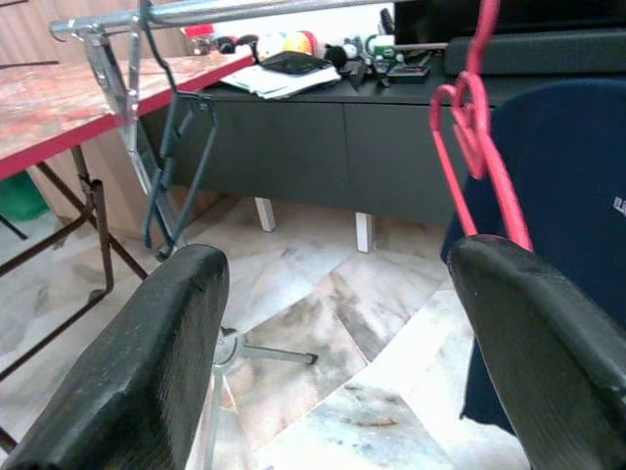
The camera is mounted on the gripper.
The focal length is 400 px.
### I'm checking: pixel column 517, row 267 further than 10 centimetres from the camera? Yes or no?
no

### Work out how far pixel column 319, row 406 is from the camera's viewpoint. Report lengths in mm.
Pixel column 319, row 406 lies at roughly 931 millimetres from the camera.

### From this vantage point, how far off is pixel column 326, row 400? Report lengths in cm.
Pixel column 326, row 400 sits 94.1 centimetres from the camera.

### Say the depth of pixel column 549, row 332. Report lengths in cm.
Pixel column 549, row 332 is at a depth of 6.4 centimetres.

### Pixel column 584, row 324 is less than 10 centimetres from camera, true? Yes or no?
yes

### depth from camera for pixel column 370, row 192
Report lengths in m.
The camera is separated from pixel column 370, row 192 by 1.087 metres.

